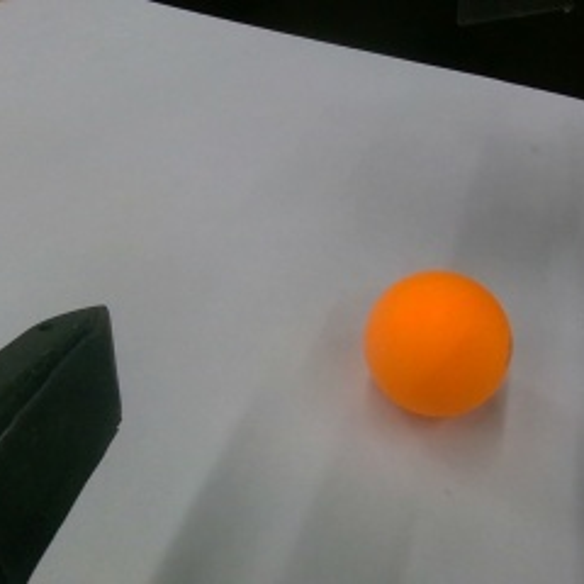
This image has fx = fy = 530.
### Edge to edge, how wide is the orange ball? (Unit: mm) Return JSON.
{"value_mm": 38}

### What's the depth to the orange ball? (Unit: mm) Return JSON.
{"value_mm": 133}

